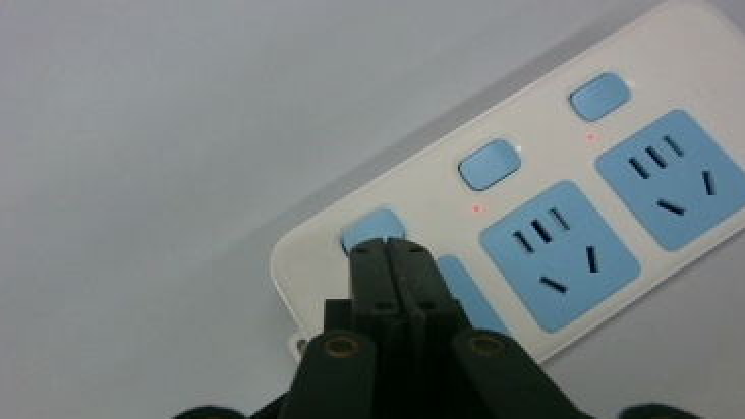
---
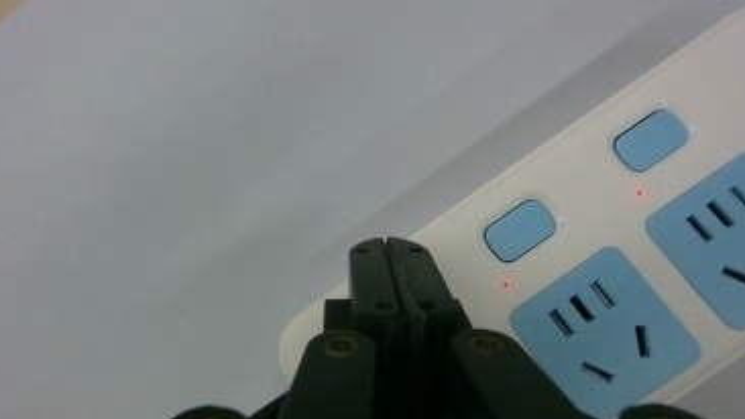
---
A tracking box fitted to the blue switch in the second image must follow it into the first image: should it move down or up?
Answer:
Up
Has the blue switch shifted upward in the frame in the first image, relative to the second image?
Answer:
Yes
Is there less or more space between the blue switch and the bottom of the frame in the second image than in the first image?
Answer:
Less
